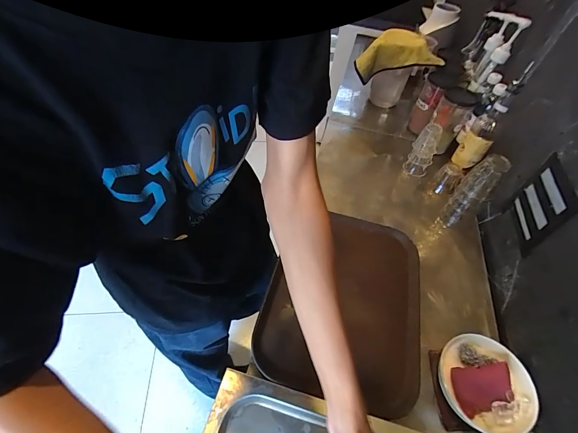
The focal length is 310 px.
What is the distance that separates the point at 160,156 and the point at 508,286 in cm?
69.6

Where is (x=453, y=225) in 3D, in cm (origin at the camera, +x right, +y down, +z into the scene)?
(42.2, 2.2, 78.5)

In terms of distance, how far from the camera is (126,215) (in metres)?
0.296

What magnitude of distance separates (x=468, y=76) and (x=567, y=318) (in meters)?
0.756

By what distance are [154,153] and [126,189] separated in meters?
0.043

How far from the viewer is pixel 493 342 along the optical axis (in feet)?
1.796

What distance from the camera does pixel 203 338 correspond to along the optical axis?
0.592 m

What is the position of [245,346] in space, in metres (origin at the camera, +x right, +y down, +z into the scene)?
(-0.185, 0.550, 1.297)

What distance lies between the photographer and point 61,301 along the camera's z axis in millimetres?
303

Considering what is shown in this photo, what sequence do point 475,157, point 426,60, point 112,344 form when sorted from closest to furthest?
point 475,157
point 426,60
point 112,344

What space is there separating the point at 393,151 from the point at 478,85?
30.6 centimetres

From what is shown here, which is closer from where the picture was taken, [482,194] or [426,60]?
[482,194]

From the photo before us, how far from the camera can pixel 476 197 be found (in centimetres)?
70.2

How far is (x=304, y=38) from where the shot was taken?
0.903 feet

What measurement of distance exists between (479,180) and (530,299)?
26.4 cm

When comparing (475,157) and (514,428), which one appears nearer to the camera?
(514,428)

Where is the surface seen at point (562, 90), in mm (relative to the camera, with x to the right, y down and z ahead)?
(533, -245, 598)

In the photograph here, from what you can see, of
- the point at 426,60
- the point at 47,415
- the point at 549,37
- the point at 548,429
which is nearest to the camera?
the point at 47,415

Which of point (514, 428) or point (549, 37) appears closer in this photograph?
point (514, 428)

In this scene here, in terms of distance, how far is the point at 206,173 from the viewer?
31.3 cm

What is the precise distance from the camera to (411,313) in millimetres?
634

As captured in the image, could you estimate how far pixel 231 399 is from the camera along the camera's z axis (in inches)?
19.57

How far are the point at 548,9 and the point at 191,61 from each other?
0.893 meters
